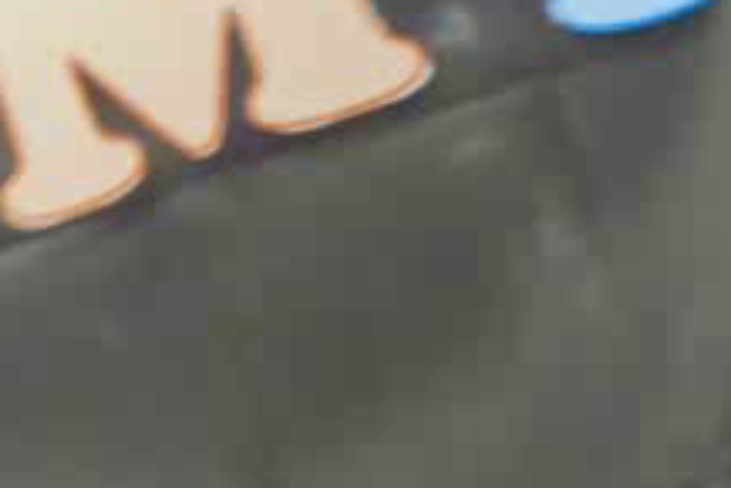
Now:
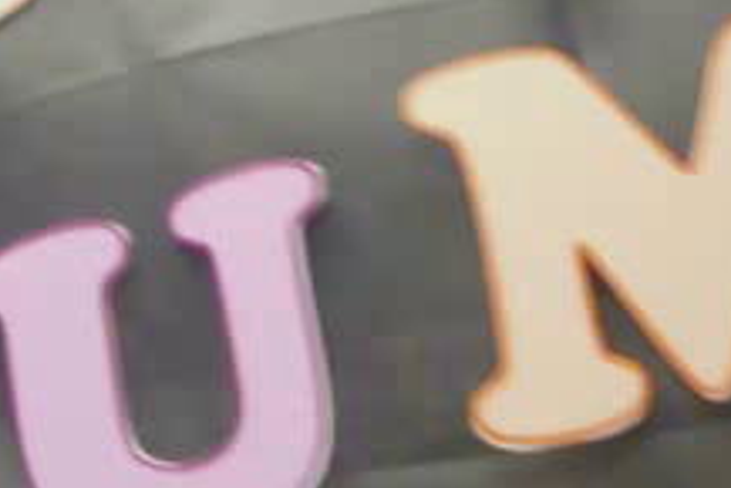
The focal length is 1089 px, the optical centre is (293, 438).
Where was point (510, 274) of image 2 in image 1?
[14, 90]
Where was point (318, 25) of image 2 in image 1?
out of view
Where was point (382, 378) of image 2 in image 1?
out of view
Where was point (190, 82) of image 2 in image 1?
out of view
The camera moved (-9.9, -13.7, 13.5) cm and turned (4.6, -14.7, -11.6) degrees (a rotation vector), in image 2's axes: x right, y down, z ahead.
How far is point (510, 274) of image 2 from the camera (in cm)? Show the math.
Match in image 1: (14, 90)
Lens distortion: too large to triangulate
Depth ≈ 74.8 cm
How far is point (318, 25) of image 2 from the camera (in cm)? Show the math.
Match in image 1: out of view, so can't triangulate
Depth ≈ 85.2 cm
